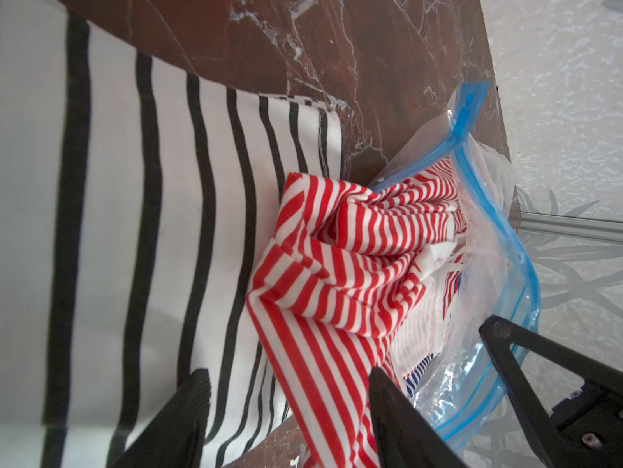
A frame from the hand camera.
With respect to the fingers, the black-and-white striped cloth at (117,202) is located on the left.
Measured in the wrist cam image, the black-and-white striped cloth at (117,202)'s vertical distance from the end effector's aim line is 2.5 in up.
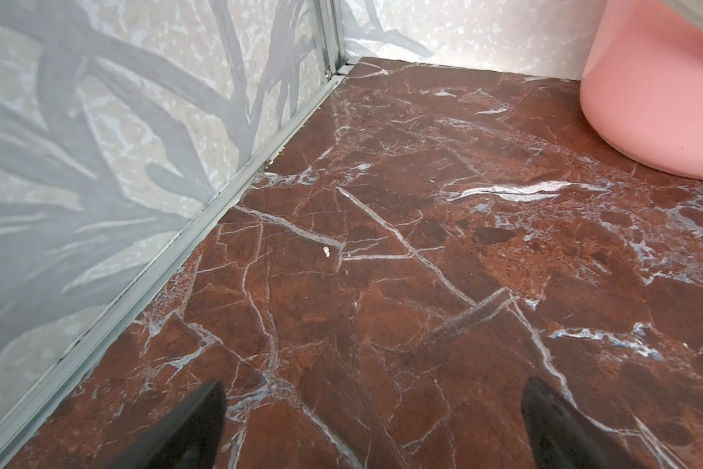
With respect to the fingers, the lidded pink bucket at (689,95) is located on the right.
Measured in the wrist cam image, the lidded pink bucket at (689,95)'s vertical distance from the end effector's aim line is 2.7 in up.
